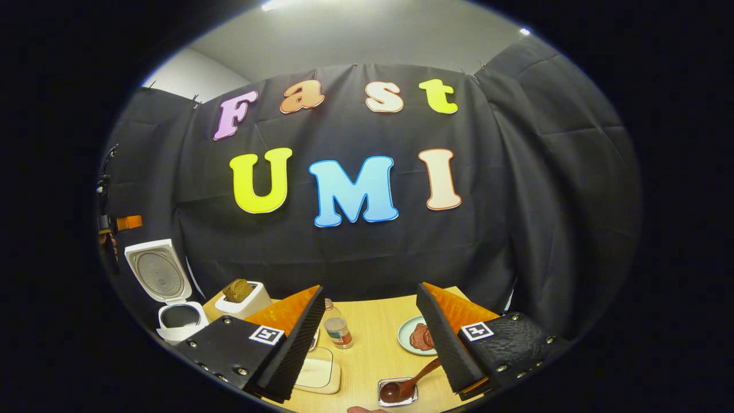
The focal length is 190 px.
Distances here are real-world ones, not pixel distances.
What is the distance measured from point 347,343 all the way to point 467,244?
0.67 meters

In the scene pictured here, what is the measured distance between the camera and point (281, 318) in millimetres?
83

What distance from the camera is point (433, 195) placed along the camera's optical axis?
75.8cm

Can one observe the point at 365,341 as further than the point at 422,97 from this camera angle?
No

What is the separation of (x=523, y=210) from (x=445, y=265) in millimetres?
480

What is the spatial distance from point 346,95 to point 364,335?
44.82 inches

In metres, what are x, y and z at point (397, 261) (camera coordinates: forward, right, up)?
(0.753, 0.125, -0.250)

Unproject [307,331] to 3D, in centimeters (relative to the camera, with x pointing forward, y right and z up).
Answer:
(8.3, -3.7, -8.2)

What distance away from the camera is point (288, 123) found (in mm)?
724

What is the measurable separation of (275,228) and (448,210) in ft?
2.51

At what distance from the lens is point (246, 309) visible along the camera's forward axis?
0.39m

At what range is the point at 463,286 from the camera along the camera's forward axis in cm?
73.9

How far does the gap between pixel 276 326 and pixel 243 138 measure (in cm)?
97.0

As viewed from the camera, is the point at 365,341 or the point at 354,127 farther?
the point at 354,127

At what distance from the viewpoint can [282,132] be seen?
2.369 feet

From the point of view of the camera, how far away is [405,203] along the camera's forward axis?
2.494 feet

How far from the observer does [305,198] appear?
0.74 metres

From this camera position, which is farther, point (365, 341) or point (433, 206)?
point (433, 206)

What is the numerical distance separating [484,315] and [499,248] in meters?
0.87

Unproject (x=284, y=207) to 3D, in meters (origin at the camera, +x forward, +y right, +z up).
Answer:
(0.736, -0.362, 0.011)

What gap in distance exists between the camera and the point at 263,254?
73.1 cm
